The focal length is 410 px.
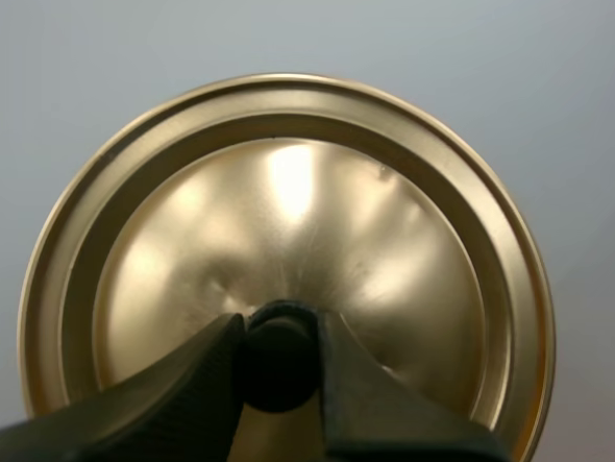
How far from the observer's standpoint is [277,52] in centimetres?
39.0

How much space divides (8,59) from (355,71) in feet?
1.060

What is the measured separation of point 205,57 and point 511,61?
0.304 meters

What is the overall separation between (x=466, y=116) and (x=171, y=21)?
303 mm

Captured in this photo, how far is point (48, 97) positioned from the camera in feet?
1.278

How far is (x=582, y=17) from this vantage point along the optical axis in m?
0.391

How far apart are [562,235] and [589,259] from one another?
0.048 metres

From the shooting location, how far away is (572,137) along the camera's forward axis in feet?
1.366

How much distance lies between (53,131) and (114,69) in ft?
0.277

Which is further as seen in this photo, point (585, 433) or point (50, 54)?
point (585, 433)

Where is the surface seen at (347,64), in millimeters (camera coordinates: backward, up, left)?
(-395, 164, -39)

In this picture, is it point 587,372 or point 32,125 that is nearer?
point 32,125

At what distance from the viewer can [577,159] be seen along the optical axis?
16.60 inches

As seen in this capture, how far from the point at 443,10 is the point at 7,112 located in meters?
0.428

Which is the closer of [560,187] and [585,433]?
[560,187]

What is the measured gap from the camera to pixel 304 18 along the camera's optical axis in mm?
385

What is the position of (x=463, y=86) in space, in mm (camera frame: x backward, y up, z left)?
(-403, 148, -158)

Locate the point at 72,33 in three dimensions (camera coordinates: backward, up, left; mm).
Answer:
(-380, 183, 217)

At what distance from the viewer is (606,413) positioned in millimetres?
505

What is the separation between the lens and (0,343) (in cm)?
43.8

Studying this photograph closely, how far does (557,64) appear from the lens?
15.74 inches
